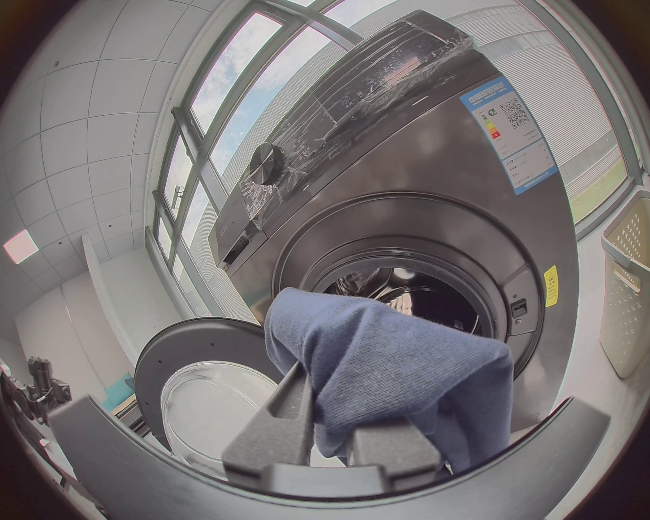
**Question:** Now determine: pixel (314, 96) or pixel (199, 222), which is farther from the camera?
**Answer:** Pixel (199, 222).

**Question:** Next, the distance between pixel (264, 125) and pixel (199, 222). No need to be exact.
**Answer:** Around 138 centimeters.

**Question:** I want to know how far pixel (320, 186) is from the camera. No need to be exact.
**Answer:** Around 20 centimeters.

**Question:** Distance between pixel (240, 197) and pixel (201, 378) please
No need to be exact.
**Answer:** Around 36 centimeters.

**Question:** Which is at less depth: pixel (201, 378) or pixel (264, 125)?
**Answer:** Pixel (201, 378).

**Question:** Report the depth value at pixel (240, 197). No need to be exact.
**Answer:** Around 28 centimeters.

**Question:** Now find how far pixel (267, 385) is from pixel (314, 96). No need to be exact.
**Answer:** Around 48 centimeters.

